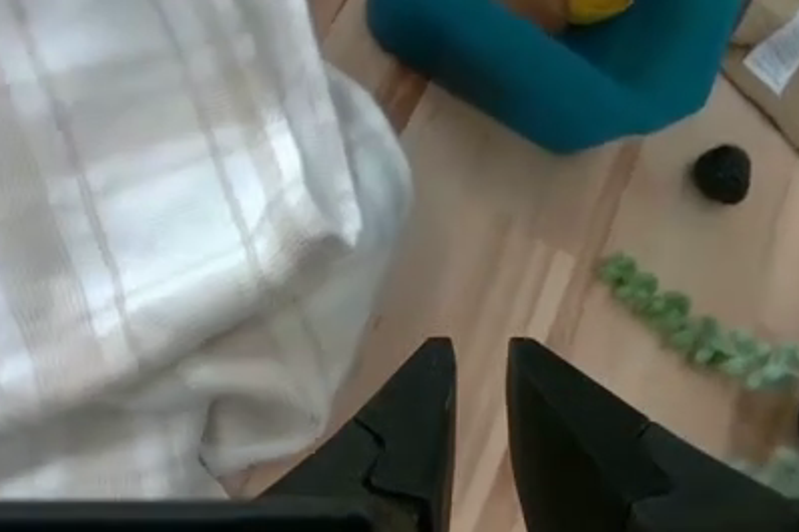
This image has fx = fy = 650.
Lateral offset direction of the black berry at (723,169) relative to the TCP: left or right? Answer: right
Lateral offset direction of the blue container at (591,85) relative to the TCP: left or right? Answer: right
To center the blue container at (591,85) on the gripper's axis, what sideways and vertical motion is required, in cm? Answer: 4.2 cm right, 3.6 cm up
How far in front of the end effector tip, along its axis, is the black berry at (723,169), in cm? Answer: 19.0 cm
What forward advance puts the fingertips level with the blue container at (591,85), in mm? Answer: 125 mm
